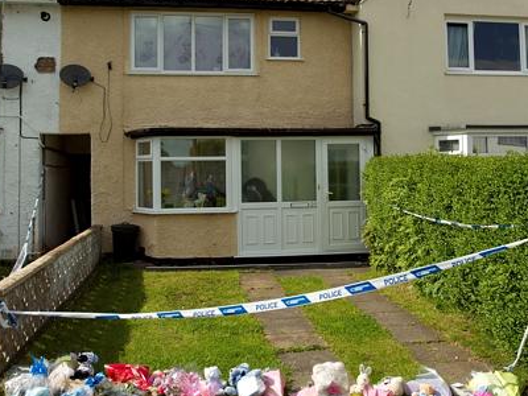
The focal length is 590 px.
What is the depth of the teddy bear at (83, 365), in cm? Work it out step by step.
Edges: (71, 359), (99, 359)
Real span ≈ 23.7 cm
Apparent span = 99 − 71 = 28 px
Distance = focal length × real span / apparent span = 590 × 23.7 / 28 = 499.4 cm
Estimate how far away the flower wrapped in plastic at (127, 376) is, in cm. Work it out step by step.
Edges: (104, 373), (151, 377)
Real span ≈ 38.9 cm
Apparent span = √((151 − 104)² + (377 − 373)²) = 47 px
Distance = focal length × real span / apparent span = 590 × 38.9 / 47 = 488.3 cm
